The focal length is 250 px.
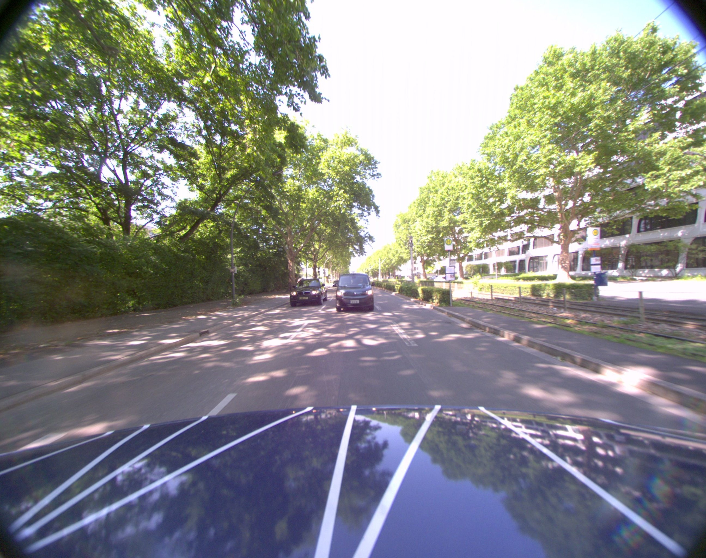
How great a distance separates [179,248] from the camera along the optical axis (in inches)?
570

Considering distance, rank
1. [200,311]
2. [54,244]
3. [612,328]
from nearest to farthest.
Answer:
[612,328]
[54,244]
[200,311]

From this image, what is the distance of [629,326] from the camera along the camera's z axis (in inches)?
269

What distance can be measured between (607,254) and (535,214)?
11249mm

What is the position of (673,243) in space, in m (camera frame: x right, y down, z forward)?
(29.35, -3.49, 22.79)

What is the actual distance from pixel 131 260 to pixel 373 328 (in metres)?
12.2

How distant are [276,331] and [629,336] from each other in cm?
972

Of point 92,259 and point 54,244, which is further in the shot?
point 92,259

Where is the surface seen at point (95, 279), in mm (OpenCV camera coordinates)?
(-10110, -71, 9687)

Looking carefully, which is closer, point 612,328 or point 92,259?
point 612,328

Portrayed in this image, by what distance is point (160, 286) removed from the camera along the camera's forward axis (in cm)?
1321

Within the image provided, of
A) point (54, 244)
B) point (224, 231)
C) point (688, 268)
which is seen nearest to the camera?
point (54, 244)

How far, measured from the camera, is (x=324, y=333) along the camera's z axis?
7823 mm

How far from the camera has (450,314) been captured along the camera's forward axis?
1004 centimetres

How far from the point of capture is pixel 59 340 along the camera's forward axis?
7.43 metres

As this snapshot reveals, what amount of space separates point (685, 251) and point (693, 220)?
705 centimetres

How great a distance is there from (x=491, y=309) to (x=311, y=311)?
8820 millimetres

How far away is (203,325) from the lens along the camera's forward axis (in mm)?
9494

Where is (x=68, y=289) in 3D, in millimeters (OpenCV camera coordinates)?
(-10538, 287, 9142)

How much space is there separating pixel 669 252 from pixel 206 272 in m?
40.7

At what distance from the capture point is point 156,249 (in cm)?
1314

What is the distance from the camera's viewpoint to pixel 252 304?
17.3m

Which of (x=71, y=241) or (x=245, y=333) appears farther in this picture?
(x=71, y=241)
